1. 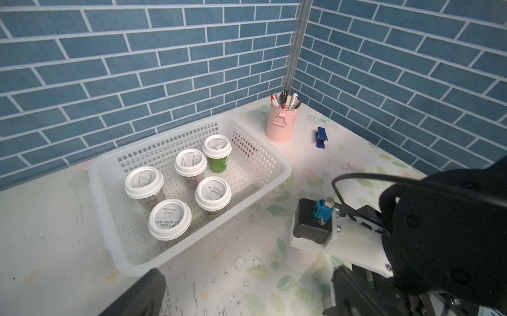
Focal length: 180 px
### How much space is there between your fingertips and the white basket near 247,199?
235 millimetres

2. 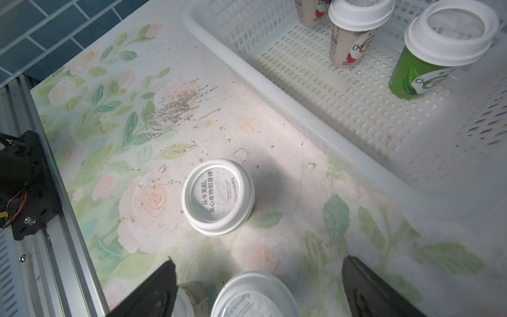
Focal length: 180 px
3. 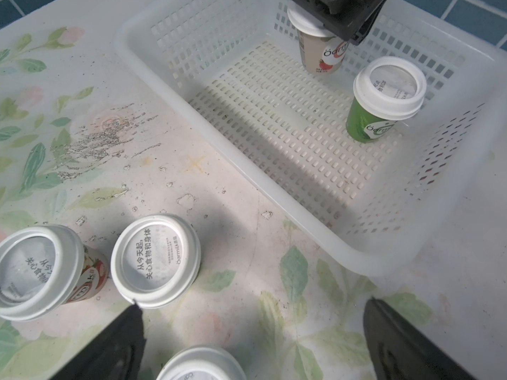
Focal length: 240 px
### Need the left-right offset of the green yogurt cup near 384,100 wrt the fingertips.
Right by 134 millimetres

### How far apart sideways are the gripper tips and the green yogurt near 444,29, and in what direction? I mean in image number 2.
Right by 190 millimetres

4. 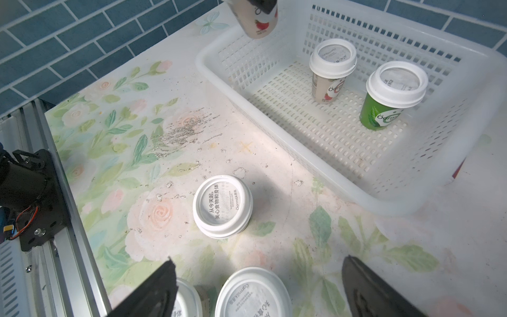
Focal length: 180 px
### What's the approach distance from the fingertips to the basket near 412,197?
68 millimetres

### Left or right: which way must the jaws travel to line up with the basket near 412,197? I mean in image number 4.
Right

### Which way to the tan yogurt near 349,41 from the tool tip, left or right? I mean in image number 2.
Right

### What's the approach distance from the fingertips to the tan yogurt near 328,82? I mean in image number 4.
250 millimetres

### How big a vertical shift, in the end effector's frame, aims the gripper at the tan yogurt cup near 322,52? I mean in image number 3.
Up by 84 millimetres

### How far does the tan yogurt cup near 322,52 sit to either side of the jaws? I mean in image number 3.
Right by 69 millimetres

